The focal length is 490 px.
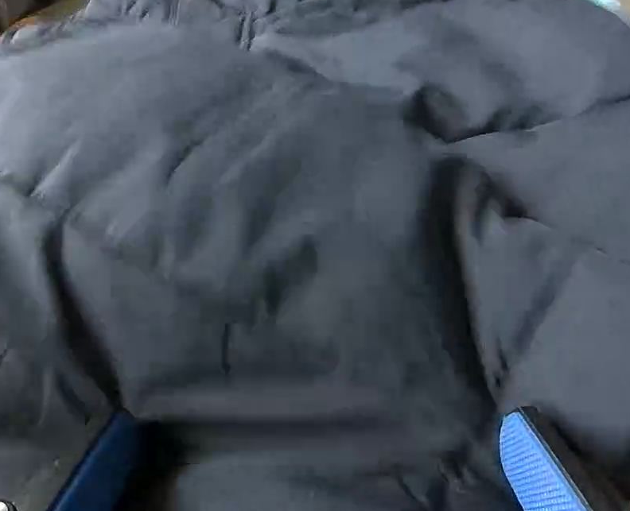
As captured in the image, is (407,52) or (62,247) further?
(407,52)

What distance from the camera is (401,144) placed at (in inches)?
5.12

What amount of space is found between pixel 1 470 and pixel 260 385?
66 mm

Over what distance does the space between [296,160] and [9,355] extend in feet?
0.285

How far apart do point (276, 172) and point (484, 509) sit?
92 millimetres

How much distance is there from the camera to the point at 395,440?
0.100m

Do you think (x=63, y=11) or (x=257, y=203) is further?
(x=63, y=11)

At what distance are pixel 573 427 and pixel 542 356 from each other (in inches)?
0.74

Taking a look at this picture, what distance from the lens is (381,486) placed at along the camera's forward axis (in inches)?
3.68

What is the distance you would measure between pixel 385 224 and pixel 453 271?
20 millimetres

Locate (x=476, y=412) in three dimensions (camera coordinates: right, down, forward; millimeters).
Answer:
(37, 36, 105)

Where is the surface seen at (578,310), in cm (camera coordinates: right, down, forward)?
(6.2, 1.2, 10.3)

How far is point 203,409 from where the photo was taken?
10.0cm

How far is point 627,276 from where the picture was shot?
100 mm

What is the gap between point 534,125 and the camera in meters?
0.155

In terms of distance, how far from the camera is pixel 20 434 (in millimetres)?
94

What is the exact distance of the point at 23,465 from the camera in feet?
0.296

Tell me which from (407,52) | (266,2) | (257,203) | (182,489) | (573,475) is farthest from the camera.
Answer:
(266,2)

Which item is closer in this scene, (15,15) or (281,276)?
(281,276)

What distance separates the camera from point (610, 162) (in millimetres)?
135

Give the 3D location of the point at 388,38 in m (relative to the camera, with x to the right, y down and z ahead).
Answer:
(0.035, -0.104, 0.215)

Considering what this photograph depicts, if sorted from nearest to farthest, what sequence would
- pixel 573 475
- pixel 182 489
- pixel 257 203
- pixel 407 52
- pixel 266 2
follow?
pixel 573 475 < pixel 182 489 < pixel 257 203 < pixel 407 52 < pixel 266 2

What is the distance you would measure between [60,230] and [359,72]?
13.8 centimetres
